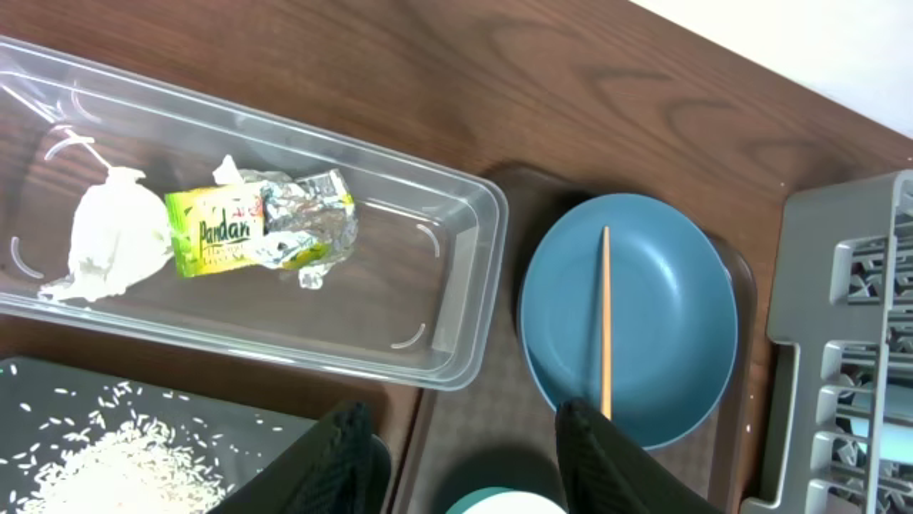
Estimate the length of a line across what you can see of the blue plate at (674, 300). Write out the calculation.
Real size ≈ 18.7 cm
Edges: (529, 270), (734, 360)
Size in pixels = sqrt((734 - 529)^2 + (360 - 270)^2) = 224 px
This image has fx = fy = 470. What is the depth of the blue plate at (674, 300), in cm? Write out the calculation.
Depth = focal length * real size / size in pixels = 470 * 18.7 / 224 = 39.2 cm
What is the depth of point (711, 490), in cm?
41.6
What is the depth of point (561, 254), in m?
0.398
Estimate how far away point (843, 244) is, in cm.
41.3
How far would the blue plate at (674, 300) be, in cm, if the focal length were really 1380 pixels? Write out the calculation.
Depth = focal length * real size / size in pixels = 1380 * 18.7 / 224 = 115.2 cm
